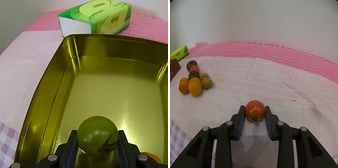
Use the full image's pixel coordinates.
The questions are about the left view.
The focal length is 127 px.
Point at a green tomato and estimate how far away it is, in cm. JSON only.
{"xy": [96, 135], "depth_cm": 9.9}
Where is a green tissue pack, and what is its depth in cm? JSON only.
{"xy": [96, 16], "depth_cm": 18.0}
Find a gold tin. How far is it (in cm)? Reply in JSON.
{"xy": [119, 89], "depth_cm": 17.9}
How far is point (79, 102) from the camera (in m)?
0.172
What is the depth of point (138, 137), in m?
0.146
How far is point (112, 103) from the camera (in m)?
0.169
